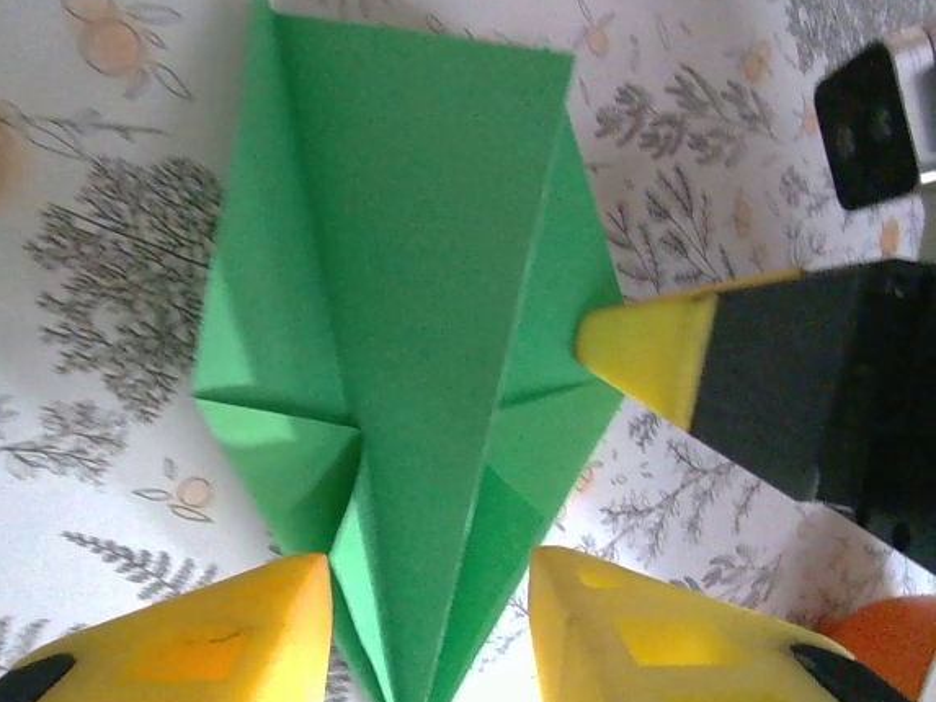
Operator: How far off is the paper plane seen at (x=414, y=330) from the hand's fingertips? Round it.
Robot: About 6 centimetres.
